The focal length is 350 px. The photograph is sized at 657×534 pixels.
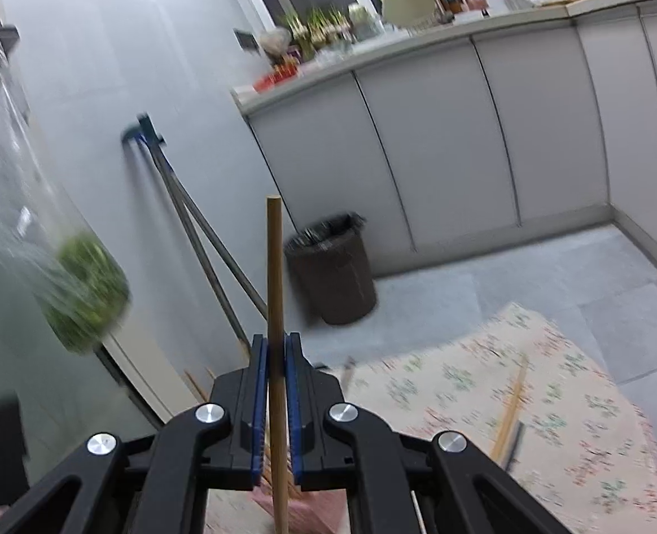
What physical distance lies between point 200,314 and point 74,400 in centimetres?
41.1

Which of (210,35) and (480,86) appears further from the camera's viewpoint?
(210,35)

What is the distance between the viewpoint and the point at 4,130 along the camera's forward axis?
20.4cm

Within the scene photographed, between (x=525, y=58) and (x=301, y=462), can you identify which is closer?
(x=301, y=462)

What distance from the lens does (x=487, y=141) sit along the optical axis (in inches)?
38.78

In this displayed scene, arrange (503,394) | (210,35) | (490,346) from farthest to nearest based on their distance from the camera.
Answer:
(210,35) → (490,346) → (503,394)

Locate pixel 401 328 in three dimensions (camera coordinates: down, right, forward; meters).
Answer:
(0.185, 0.223, 1.025)

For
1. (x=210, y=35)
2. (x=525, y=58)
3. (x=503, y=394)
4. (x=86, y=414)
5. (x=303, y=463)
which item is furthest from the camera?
(x=210, y=35)

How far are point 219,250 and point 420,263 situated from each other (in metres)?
0.798

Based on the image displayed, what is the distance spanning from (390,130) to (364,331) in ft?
2.100

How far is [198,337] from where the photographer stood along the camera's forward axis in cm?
70.1

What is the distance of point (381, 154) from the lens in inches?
42.70

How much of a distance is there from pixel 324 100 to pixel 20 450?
112.5 centimetres

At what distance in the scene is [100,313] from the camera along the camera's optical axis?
24.5 centimetres

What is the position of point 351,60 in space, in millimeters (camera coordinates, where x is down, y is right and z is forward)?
(-630, 91, 932)

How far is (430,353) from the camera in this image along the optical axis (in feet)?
1.646

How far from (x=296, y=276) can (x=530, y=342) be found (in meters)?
0.862

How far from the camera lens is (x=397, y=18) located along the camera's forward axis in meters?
1.158

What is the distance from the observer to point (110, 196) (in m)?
0.544

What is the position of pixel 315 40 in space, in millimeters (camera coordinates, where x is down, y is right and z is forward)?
(-1072, -26, 1405)

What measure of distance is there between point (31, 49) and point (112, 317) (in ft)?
1.884

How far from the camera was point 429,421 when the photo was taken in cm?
40.7

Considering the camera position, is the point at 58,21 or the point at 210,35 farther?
the point at 210,35
